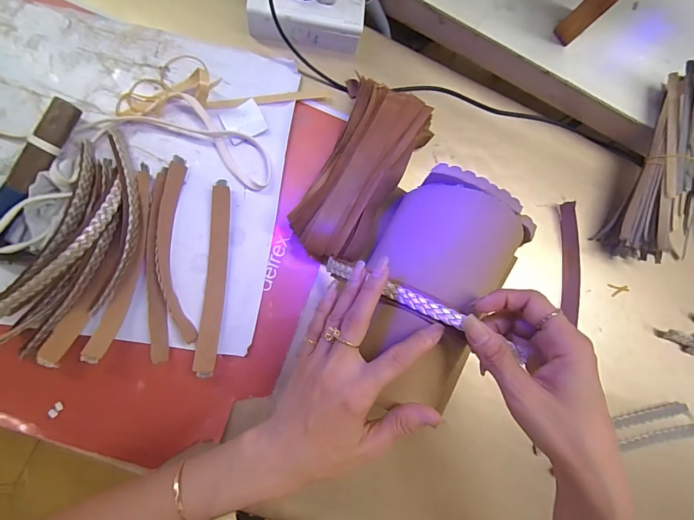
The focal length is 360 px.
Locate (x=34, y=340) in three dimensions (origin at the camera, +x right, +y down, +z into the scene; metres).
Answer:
(-0.281, 0.072, 0.320)

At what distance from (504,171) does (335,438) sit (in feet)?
1.141

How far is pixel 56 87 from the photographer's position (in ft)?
1.178

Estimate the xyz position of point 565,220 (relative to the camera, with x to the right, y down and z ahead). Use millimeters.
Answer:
(255, -46, 416)

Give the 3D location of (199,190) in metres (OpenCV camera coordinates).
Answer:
(-0.152, -0.072, 0.368)

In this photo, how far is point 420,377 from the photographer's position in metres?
0.269

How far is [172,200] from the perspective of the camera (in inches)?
14.10

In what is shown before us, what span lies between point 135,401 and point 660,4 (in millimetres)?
743

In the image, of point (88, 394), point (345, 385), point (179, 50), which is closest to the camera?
point (345, 385)

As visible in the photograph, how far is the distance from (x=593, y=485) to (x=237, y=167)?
385mm

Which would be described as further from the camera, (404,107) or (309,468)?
(404,107)

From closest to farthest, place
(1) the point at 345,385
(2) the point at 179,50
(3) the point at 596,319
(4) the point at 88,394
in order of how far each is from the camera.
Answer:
(1) the point at 345,385
(4) the point at 88,394
(2) the point at 179,50
(3) the point at 596,319

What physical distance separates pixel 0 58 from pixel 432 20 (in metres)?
0.450

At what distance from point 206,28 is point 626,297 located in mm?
568

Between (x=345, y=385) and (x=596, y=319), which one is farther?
(x=596, y=319)

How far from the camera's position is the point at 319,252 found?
34.2 centimetres

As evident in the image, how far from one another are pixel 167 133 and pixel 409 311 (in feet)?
1.008

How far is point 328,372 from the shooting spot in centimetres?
24.1

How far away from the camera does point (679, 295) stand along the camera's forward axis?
43.4 centimetres

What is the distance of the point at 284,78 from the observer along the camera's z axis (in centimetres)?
38.9

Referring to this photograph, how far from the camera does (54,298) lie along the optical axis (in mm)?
326

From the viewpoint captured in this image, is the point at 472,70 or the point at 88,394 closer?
the point at 88,394

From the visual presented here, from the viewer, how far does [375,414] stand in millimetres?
260
